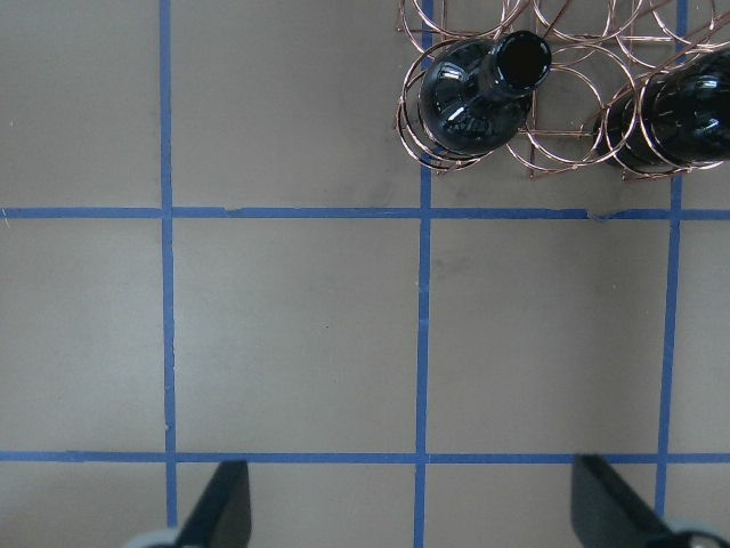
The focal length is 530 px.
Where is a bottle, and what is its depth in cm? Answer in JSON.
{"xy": [475, 97], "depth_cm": 30.4}
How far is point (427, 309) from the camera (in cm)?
50.8
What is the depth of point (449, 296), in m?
0.51
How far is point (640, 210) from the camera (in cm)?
50.1
